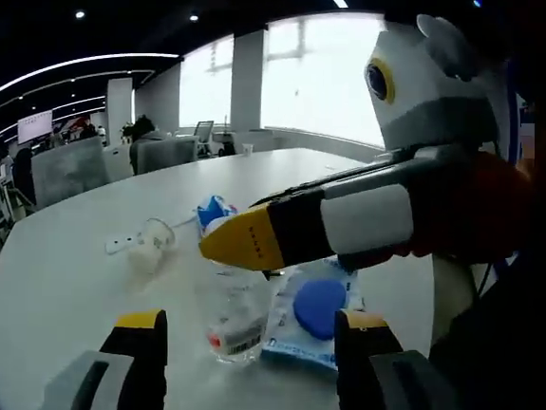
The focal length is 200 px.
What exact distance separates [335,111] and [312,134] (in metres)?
0.444

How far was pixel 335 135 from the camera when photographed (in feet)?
7.877

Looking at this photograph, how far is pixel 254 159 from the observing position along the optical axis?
1223 millimetres

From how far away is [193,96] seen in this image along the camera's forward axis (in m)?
4.011

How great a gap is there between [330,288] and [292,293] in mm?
64

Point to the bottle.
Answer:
(234, 319)

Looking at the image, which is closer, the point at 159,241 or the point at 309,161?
the point at 159,241

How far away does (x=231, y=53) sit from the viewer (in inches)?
120.10

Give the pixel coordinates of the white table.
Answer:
[61, 290]

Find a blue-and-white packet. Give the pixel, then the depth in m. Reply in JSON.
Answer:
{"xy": [287, 325], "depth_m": 0.226}

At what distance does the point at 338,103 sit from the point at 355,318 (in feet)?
8.750

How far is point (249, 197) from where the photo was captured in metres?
0.644

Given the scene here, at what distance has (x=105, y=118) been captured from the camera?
154.28 inches

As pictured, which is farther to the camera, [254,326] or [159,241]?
[159,241]

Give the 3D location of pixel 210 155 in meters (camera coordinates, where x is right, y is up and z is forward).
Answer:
(-1.032, 0.842, 3.184)

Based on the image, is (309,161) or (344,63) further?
(344,63)

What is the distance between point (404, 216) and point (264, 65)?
348.7cm

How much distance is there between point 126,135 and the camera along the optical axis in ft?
8.673

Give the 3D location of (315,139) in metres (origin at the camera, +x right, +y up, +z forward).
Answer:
(0.564, 0.853, 2.511)

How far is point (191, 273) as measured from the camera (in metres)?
0.313
